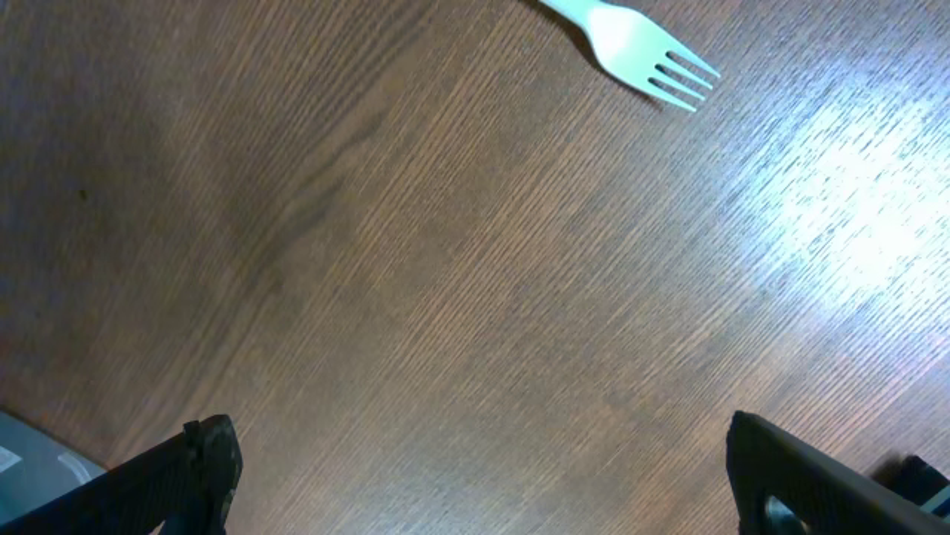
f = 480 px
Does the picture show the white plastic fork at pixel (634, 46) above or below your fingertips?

above

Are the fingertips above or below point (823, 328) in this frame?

below

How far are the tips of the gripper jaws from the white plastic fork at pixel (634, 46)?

183 millimeters

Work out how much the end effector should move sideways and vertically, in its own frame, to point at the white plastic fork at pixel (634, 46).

right by 69 millimeters, then up by 71 millimeters

